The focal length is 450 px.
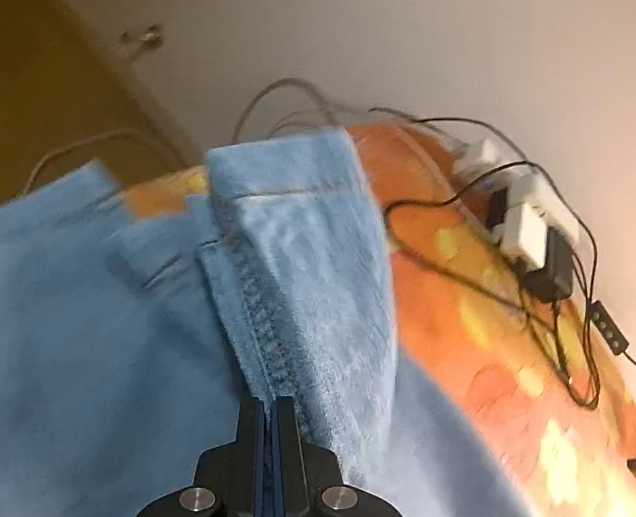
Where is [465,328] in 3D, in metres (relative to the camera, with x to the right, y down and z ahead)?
(0.107, 0.048, 0.310)

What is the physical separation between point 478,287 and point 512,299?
0.05 meters

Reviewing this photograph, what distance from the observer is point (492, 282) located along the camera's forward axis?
0.37 m

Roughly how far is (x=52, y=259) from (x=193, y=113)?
67.7 cm

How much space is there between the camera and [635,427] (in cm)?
44.4

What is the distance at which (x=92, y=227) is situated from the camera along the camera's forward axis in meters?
0.18

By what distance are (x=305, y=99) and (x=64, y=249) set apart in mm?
527

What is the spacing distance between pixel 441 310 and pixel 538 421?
0.390 ft

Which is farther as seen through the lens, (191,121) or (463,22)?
(191,121)

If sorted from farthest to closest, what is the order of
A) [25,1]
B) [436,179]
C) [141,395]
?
[25,1] → [436,179] → [141,395]

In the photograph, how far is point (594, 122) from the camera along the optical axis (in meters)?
0.42

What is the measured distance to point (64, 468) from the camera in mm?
120

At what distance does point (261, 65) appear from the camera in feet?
2.15

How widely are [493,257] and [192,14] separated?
64.7 cm

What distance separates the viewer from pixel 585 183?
0.45 meters

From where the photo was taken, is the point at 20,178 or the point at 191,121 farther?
the point at 191,121

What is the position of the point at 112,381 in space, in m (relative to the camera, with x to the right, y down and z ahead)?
(-0.074, 0.044, 0.146)

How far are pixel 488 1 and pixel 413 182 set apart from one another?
10.30 inches

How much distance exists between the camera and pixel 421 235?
0.35m

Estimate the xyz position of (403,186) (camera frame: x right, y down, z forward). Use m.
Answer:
(0.075, -0.063, 0.386)

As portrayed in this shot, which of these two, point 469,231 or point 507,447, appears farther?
point 469,231

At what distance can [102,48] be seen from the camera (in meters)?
0.82

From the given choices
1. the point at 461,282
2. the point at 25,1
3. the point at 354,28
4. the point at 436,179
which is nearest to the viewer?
the point at 461,282
